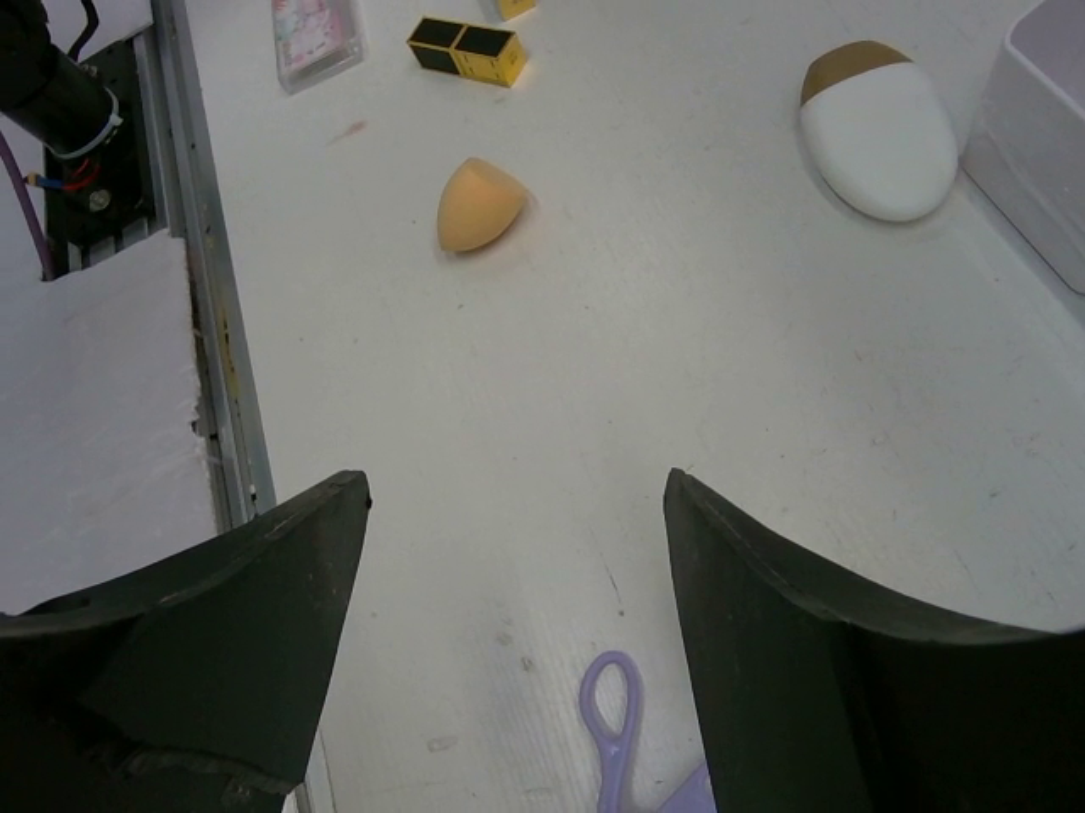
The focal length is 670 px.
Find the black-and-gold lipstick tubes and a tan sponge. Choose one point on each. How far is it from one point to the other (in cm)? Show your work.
Black-and-gold lipstick tubes: pixel (467, 48), depth ≈ 40.6 cm
Tan sponge: pixel (478, 204), depth ≈ 34.8 cm
Offset in the image plane ≈ 11.6 cm
Depth offset = 40.6 - 34.8 = 5.8 cm
Distance = √(offset in the image plane² + depth offset²) = √(11.6² + 5.8²) = 13.0 cm
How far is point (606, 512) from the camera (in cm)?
30.7
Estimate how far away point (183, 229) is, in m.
0.464
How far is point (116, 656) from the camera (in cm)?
6.3
